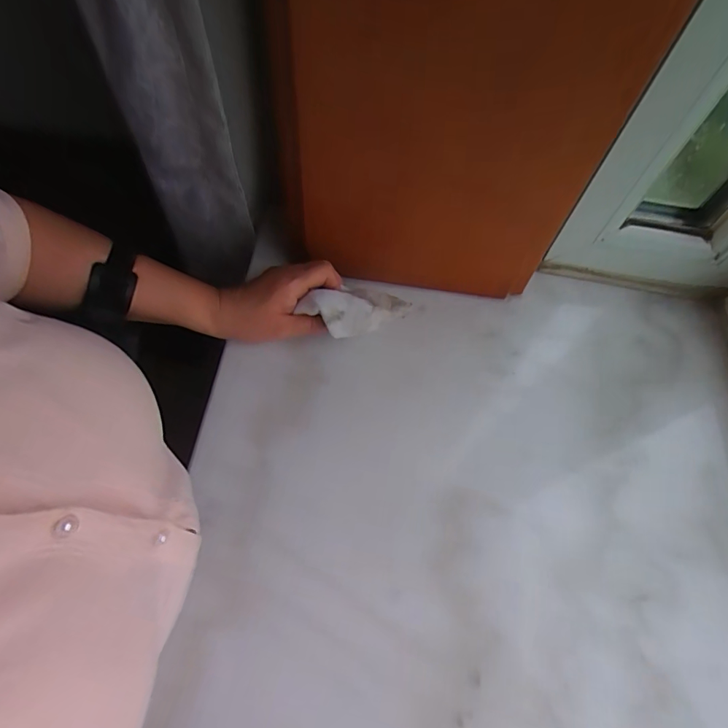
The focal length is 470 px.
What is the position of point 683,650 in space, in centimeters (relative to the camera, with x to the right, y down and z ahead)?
(26.2, 23.5, 38.5)

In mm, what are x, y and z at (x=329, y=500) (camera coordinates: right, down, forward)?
(-32, 126, 435)

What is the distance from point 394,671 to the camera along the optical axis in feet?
1.223

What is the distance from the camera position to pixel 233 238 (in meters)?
0.579

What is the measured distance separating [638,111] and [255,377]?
405mm

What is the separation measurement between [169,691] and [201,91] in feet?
1.620

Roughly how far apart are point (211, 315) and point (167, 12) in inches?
9.68

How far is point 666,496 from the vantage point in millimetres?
440

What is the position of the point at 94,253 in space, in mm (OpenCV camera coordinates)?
(-234, -96, 408)

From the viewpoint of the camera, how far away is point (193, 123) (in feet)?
1.483

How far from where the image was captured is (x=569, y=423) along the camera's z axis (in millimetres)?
470

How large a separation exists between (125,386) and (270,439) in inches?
6.37

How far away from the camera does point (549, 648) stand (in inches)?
15.20

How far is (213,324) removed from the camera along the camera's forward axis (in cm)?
46.6

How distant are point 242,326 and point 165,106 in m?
0.219

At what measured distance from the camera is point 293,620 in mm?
390

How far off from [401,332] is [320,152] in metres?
0.187

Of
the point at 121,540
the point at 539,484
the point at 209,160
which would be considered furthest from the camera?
the point at 209,160

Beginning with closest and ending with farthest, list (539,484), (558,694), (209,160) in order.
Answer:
1. (558,694)
2. (539,484)
3. (209,160)

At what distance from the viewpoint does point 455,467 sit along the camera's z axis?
1.475 ft

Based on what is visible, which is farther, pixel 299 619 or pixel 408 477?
pixel 408 477

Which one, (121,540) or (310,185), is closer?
(121,540)

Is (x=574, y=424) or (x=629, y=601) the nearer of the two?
(x=629, y=601)
